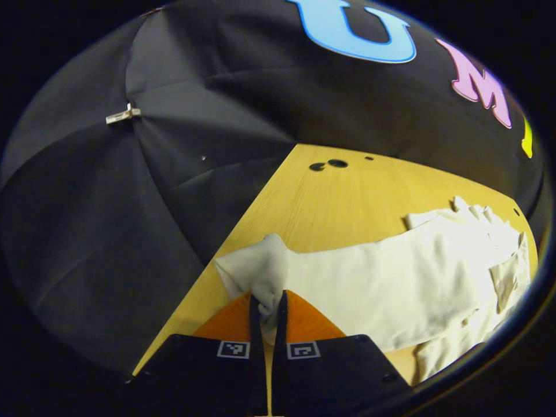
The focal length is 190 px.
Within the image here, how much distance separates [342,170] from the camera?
43.0cm

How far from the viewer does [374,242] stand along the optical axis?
22.8cm

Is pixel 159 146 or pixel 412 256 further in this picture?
pixel 159 146

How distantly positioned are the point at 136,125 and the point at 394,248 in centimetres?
65.2

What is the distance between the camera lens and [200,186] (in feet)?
1.75

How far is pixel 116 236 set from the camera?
350 millimetres

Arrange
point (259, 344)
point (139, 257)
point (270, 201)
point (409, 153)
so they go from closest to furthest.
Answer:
point (259, 344), point (270, 201), point (139, 257), point (409, 153)

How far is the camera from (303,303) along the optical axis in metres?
0.11

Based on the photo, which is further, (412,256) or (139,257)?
(139,257)

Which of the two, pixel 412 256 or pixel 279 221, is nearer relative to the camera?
pixel 412 256

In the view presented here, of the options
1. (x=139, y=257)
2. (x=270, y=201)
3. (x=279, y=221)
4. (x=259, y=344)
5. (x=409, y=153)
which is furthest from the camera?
(x=409, y=153)

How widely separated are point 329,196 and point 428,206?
227mm

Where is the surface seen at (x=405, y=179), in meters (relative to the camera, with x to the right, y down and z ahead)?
(0.327, -0.085, 0.393)

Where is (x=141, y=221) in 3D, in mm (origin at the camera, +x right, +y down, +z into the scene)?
(-383, 39, 419)

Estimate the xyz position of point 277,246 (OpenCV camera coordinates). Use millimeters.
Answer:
(-1, 39, 166)

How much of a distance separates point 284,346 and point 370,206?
299 mm

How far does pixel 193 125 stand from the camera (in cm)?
44.0

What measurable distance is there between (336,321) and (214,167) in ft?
1.76

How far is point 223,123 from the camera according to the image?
472 millimetres

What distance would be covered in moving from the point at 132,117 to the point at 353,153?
0.67 metres

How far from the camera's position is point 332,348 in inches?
2.33

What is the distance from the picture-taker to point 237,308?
105mm

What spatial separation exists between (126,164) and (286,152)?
0.49 metres
